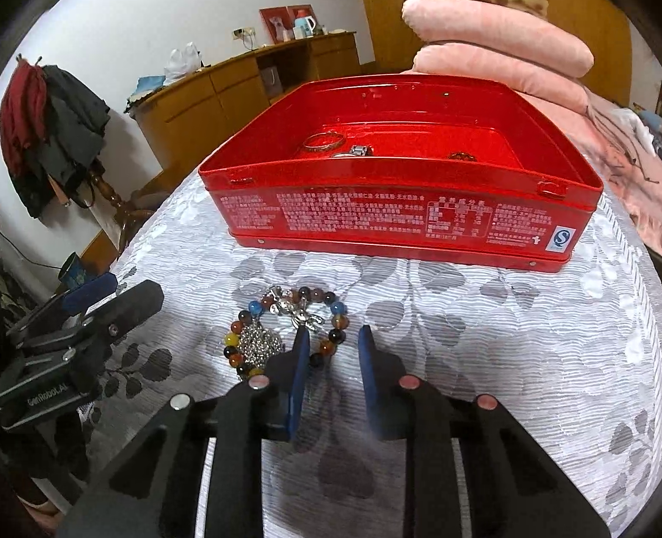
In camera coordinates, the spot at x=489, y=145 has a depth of two hundred twenty-four millimetres.
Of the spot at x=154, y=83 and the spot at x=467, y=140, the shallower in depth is the spot at x=467, y=140.
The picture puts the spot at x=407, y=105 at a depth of two hundred fifty-nine millimetres.
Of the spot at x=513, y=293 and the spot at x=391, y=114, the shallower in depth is the spot at x=513, y=293.
